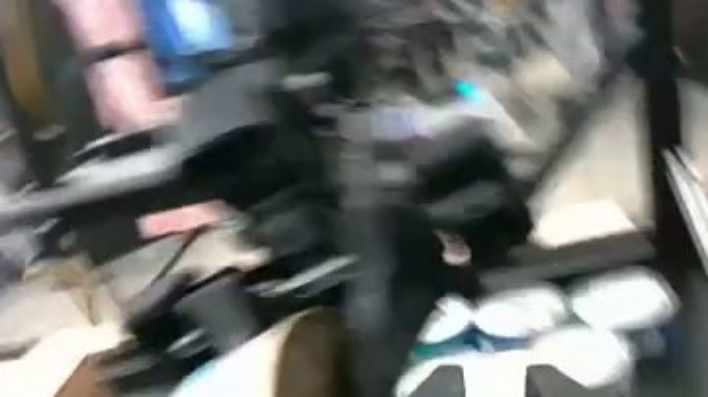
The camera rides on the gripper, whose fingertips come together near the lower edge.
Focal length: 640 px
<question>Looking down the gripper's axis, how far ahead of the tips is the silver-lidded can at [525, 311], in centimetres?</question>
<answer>The silver-lidded can at [525, 311]: 41.3 centimetres.</answer>
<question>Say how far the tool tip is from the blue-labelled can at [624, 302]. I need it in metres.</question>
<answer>0.444 metres in a straight line.</answer>
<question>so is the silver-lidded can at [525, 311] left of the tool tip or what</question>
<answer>no</answer>
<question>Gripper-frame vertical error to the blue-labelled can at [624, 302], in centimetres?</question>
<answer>In the tool frame, the vertical correction needed to align with the blue-labelled can at [624, 302] is 14.3 centimetres down.</answer>
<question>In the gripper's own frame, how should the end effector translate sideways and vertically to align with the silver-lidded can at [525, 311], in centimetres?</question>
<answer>Move 6.4 centimetres to the right and 15.9 centimetres down.</answer>
